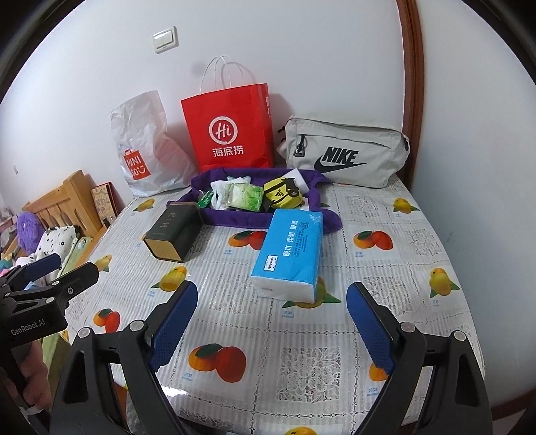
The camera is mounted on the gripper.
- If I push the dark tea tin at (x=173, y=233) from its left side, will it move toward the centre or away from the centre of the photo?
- toward the centre
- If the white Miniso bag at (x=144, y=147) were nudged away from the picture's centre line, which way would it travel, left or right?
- left
